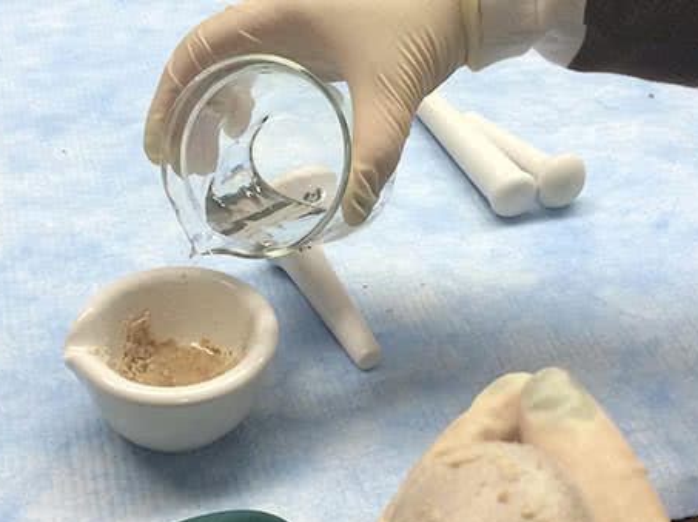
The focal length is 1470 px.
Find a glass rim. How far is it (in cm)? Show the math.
Position in the image: (201, 100)
Edges: (199, 73), (322, 230)
Size in pixels = √((322 − 199)² + (230 − 73)²) = 199 px
True size ≈ 7.0 cm
Distance = focal length × true size ÷ size in pixels = 1470 × 7.0 ÷ 199 = 51.7 cm
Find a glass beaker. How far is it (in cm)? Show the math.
Position in the image: (258, 159)
Edges: (258, 257), (259, 54)
Size in pixels = √((259 − 258)² + (257 − 54)²) = 203 px
True size ≈ 7.5 cm
Distance = focal length × true size ÷ size in pixels = 1470 × 7.5 ÷ 203 = 54.3 cm
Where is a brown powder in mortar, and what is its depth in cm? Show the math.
Position in the image: (168, 358)
Edges: (122, 351), (231, 367)
Size in pixels = √((231 − 122)² + (367 − 351)²) = 110 px
True size ≈ 3.9 cm
Distance = focal length × true size ÷ size in pixels = 1470 × 3.9 ÷ 110 = 52.1 cm
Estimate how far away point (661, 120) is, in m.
0.69
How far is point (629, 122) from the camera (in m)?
0.69
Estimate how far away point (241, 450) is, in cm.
52.3
